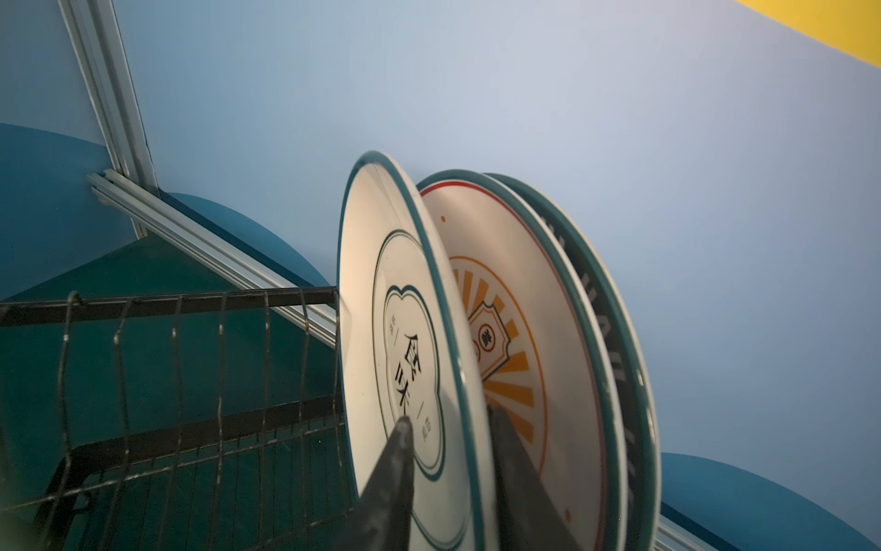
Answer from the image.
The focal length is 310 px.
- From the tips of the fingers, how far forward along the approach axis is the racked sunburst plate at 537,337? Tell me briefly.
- 0.029 meters in the pointing direction.
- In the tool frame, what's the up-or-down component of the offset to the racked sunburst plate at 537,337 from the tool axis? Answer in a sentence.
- I'd say 0.008 meters up.
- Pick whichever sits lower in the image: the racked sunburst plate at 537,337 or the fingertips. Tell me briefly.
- The fingertips are lower in the image.
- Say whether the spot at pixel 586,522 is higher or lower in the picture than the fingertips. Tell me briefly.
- In the picture, the spot at pixel 586,522 appears lower than the fingertips.
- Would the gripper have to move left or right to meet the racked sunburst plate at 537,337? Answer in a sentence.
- I'm going with right.
